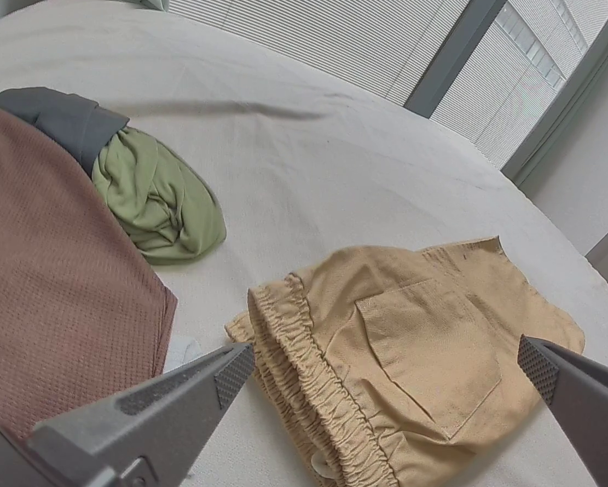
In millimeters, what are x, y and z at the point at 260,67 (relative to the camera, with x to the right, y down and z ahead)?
(-138, -465, 691)

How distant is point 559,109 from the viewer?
4.054 feet

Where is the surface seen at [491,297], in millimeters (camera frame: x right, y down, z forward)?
(250, 83, 331)

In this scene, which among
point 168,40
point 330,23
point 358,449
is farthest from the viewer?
point 330,23

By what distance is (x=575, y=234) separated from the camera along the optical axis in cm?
135.6

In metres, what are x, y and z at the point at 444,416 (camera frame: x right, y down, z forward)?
(0.086, 0.121, 0.162)

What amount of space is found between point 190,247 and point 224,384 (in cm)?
16.3

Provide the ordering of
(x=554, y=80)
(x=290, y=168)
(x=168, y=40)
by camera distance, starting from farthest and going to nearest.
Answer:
1. (x=554, y=80)
2. (x=168, y=40)
3. (x=290, y=168)

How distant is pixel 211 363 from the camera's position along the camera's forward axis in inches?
3.29

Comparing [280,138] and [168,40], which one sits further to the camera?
[168,40]

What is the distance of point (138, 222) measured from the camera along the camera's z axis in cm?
21.2

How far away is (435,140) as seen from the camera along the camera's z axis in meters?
0.944

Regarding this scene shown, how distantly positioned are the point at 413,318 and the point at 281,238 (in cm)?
15.0

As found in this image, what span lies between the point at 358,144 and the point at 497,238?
0.335 meters

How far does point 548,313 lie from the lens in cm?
36.0

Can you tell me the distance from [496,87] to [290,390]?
185.5 centimetres

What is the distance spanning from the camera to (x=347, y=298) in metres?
0.218

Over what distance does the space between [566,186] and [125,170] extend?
227.1cm

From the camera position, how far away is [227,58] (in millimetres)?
626

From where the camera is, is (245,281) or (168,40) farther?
(168,40)

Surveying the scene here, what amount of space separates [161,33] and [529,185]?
7.490 ft

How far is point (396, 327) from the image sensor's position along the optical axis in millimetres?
226

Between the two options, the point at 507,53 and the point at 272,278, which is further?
the point at 507,53
